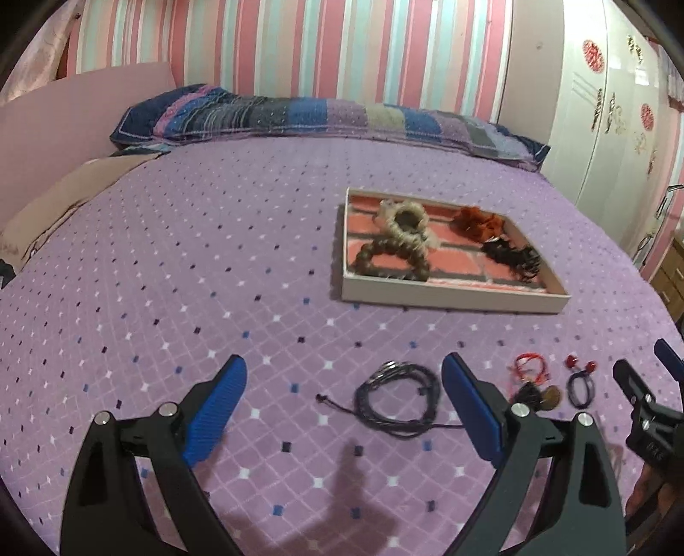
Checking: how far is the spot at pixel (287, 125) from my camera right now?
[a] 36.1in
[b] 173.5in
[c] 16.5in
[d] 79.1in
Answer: a
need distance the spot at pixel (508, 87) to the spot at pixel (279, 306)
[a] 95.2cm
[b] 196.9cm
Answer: b
